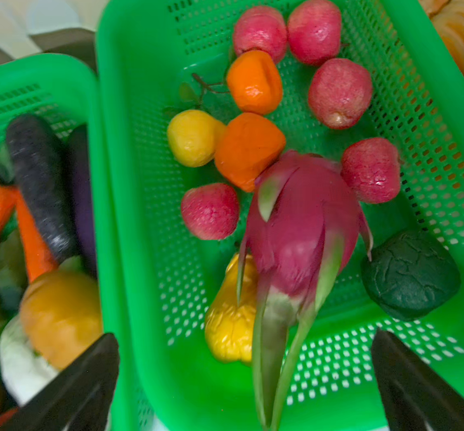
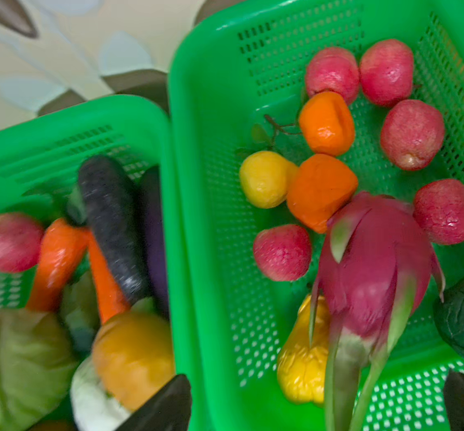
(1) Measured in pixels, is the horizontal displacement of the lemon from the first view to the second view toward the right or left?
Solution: Right
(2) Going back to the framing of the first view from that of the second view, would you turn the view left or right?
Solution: Right
